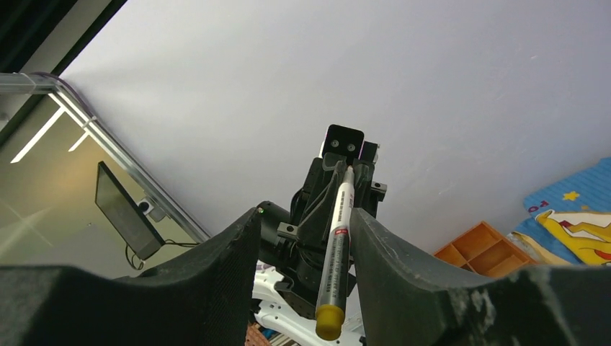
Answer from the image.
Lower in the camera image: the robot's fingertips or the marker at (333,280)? The marker at (333,280).
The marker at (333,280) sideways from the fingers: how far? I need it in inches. 0.4 inches right.
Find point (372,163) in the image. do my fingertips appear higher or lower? Lower.
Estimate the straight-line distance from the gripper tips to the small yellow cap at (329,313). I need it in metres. 0.055 metres.
